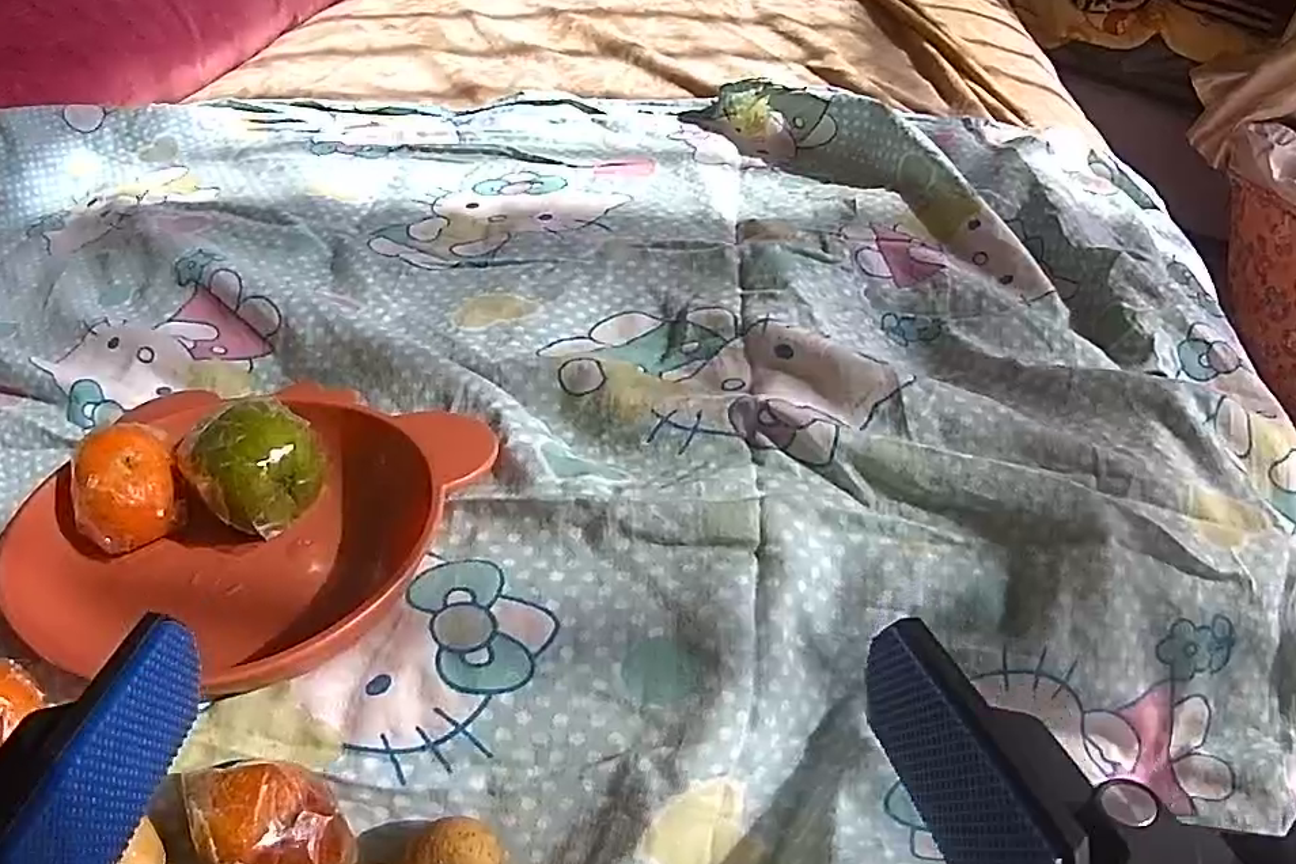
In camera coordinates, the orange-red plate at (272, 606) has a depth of 237 mm.
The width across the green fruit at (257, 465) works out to 43 mm.
